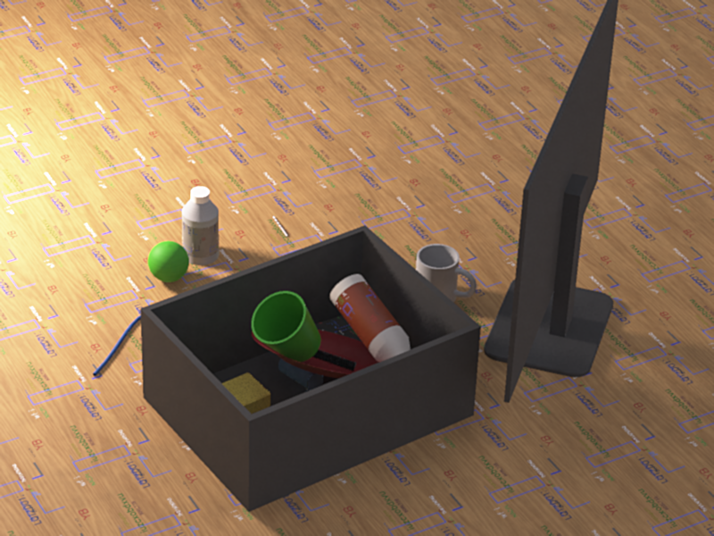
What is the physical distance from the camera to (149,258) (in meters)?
3.642

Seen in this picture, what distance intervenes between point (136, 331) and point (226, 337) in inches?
7.17

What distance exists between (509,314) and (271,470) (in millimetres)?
574

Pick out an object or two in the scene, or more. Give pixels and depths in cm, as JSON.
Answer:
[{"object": "monitor", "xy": [552, 234], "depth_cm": 340.0}, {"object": "mug", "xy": [444, 270], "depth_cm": 359.3}]

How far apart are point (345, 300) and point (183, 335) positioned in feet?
0.816

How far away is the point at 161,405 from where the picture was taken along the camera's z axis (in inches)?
133.26

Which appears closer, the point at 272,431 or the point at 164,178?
the point at 272,431

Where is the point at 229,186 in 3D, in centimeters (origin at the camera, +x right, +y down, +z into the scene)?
(-21.8, -14.0, 389.3)

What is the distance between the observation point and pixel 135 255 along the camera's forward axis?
3723mm

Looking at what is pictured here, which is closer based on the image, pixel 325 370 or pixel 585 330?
pixel 325 370

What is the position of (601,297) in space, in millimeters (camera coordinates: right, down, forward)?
(394, 48, 3655)

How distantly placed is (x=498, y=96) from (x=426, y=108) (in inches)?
5.55

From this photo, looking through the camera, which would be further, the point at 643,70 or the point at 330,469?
the point at 643,70

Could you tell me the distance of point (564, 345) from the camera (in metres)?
3.554

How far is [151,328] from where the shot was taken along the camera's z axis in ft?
10.902

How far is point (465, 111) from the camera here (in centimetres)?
410.8

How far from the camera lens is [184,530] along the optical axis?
3.205m

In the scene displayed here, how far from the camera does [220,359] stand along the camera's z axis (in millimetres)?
3473
